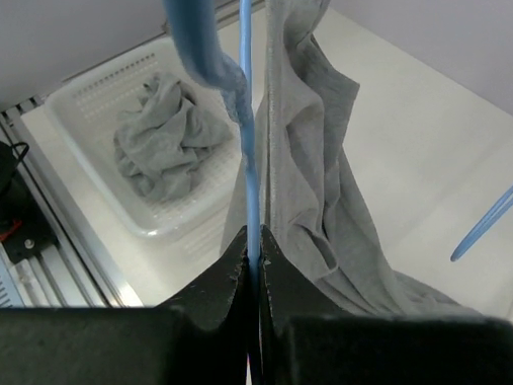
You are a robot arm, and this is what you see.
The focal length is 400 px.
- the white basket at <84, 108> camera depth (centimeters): 69.2
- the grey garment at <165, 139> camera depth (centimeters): 58.8
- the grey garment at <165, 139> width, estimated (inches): 5.3
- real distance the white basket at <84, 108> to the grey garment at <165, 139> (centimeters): 20.8
